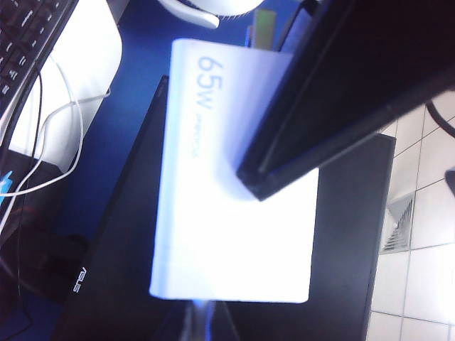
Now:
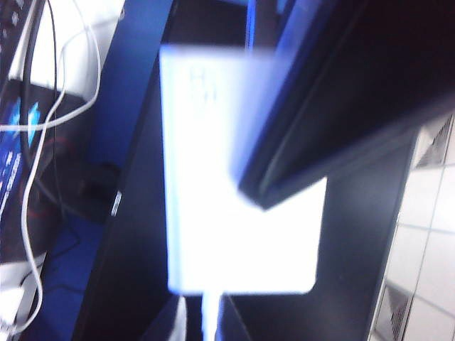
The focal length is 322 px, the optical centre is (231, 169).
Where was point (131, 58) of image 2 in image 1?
[113, 133]
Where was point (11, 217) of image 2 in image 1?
out of view
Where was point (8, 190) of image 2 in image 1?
out of view
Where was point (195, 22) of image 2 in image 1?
hidden
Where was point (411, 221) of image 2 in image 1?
[383, 307]
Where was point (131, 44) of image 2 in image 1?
[114, 120]
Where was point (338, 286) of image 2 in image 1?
out of view
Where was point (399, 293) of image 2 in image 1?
out of view
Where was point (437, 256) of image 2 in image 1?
out of view
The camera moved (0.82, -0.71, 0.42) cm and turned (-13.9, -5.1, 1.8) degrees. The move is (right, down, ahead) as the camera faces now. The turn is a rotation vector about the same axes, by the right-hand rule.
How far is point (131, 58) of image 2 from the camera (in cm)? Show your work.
Same point in image 1: (113, 133)
Lens distortion: small
With the camera's turn undone = (113, 133) rotated by (13.9, 5.1, -1.8) degrees = (137, 56)
Parallax in x = 137 - 131 = 6 px, too small to triangulate
Depth ~ 59.4 cm
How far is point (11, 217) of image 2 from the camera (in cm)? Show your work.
Same point in image 1: out of view, so can't triangulate
Depth ~ 43.0 cm
